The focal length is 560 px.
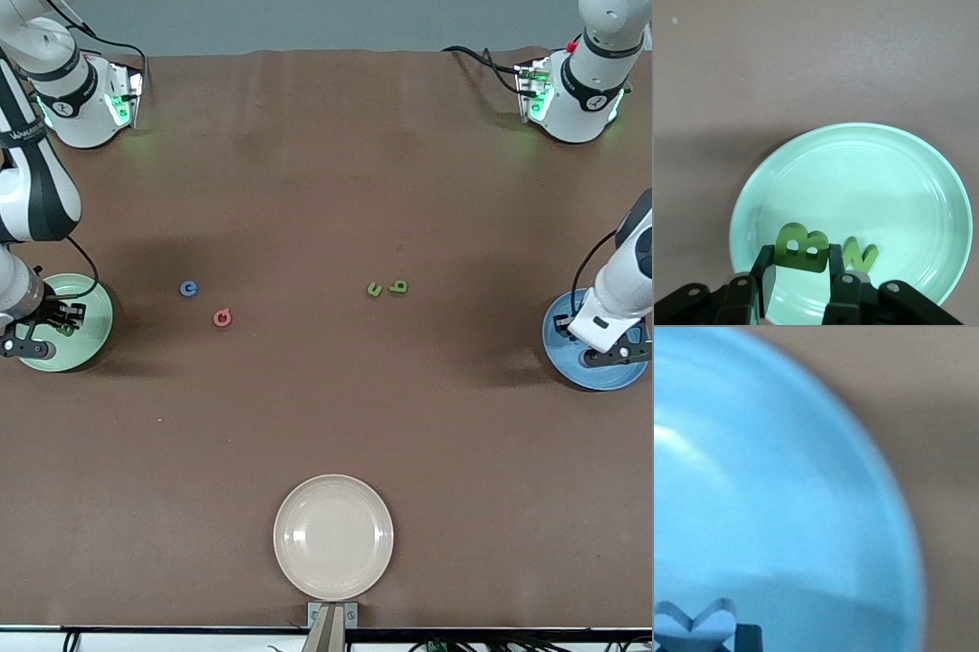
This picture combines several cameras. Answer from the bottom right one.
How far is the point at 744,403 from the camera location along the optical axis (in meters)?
0.181

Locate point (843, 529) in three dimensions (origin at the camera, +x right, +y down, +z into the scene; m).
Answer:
(0.008, 0.013, 0.191)

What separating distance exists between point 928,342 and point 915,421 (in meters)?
0.027

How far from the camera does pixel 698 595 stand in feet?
0.654

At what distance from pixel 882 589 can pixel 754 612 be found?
1.85 inches

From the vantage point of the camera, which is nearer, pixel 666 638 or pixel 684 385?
pixel 666 638

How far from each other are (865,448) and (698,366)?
0.060 m

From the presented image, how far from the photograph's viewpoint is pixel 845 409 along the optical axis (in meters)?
0.192

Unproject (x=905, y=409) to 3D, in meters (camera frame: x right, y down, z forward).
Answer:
(0.029, -0.027, 0.192)

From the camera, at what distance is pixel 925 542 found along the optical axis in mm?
202

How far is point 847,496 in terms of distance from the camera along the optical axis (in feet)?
0.606

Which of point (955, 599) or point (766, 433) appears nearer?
point (766, 433)

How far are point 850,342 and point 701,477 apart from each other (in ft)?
0.224

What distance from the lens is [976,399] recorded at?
0.632ft

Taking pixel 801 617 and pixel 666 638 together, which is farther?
pixel 801 617

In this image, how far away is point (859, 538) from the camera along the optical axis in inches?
7.42

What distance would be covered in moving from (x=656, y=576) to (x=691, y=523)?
2.5cm

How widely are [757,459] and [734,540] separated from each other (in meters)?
0.031

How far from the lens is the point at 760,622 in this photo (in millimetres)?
202

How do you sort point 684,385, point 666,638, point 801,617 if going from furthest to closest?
point 801,617
point 684,385
point 666,638

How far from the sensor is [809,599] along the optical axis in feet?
0.655

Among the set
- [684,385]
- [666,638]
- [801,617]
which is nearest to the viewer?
[666,638]

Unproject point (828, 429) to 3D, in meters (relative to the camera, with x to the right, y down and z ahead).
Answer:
(0.003, -0.018, 0.172)
